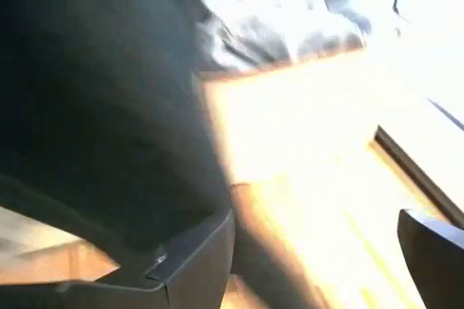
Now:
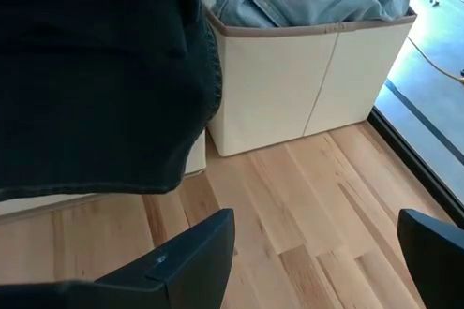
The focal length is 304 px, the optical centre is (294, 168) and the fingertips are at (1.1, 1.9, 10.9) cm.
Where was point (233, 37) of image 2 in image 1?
[212, 82]
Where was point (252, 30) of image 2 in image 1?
[229, 72]
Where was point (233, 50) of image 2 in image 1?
[215, 93]
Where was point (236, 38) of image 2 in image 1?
[215, 82]
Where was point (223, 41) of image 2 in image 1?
[203, 86]
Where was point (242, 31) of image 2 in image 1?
[219, 75]
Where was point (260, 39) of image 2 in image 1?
[237, 80]
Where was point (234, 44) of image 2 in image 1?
[214, 87]
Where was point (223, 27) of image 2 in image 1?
[200, 74]
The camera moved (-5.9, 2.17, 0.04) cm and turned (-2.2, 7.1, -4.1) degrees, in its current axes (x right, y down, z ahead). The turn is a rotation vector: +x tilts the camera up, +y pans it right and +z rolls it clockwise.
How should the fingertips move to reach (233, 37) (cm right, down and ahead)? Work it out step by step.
In image 1: (212, 82)
Lens distortion: small
With the camera's turn undone = (212, 82) rotated by (2.2, -7.1, 4.1) degrees = (176, 58)
Shift in x = 176 - 233 = -57 px
Pixels from centre = 176 - 294 = -118 px
Depth = (focal length · move right - pixels from centre · move ahead) / shift = (304 · (-5.9) - (-118) · 0.04) / (-57) = (-1793.6 - (-4.72)) / (-57) = -1788.88 / (-57) = 31.4 cm
Right of the camera = (x - centre x) · depth / focal length = (233 - 294) · 31.4 / 304 = -6.3 cm
Down from the camera = (y - centre y) · depth / focal length = (37 - 168) · 31.4 / 304 = -13.5 cm
Offset = (right, down, depth) - fingertips = (-6.3, -13.5, 31.4) - (1.1, 1.9, 10.9) = (-7.4, -15.4, 20.5) cm
Would the fingertips close on that exact spot? no
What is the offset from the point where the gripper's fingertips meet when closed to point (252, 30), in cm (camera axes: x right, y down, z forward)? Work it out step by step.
In image 1: (229, 72)
Lens distortion: small
With the camera's turn undone = (229, 72) rotated by (2.2, -7.1, 4.1) degrees = (195, 49)
Shift in x = 195 - 252 = -57 px
Pixels from centre = 195 - 294 = -99 px
Depth = (focal length · move right - pixels from centre · move ahead) / shift = (304 · (-5.9) - (-99) · 0.04) / (-57) = (-1793.6 - (-3.96)) / (-57) = -1789.64 / (-57) = 31.4 cm
Right of the camera = (x - centre x) · depth / focal length = (252 - 294) · 31.4 / 304 = -4.3 cm
Down from the camera = (y - centre y) · depth / focal length = (30 - 168) · 31.4 / 304 = -14.3 cm
Offset = (right, down, depth) - fingertips = (-4.3, -14.3, 31.4) - (1.1, 1.9, 10.9) = (-5.4, -16.2, 20.5) cm
Would the fingertips close on that exact spot? no
